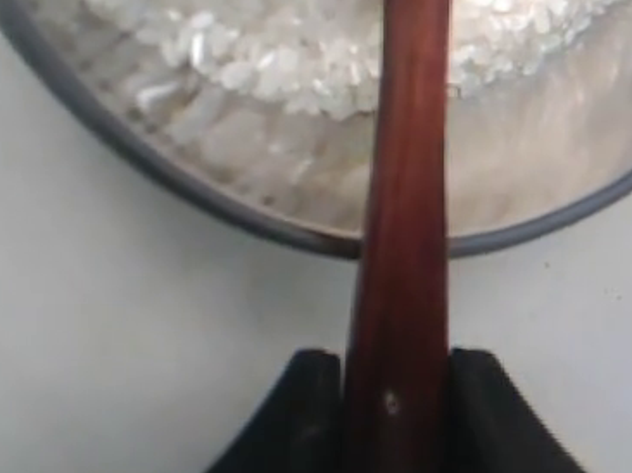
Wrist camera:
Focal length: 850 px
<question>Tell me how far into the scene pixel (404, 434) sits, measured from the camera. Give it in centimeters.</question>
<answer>Roughly 10.2 centimeters from the viewpoint.</answer>
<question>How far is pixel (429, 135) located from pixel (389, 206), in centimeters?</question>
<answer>They're about 0.9 centimeters apart.</answer>
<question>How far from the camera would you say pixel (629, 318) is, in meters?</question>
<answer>0.262 meters or so.</answer>
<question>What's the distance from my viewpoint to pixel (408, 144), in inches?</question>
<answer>Maybe 3.8 inches.</answer>
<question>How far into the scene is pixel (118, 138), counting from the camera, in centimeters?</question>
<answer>Maybe 9.1 centimeters.</answer>
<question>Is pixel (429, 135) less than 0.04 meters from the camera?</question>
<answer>no</answer>
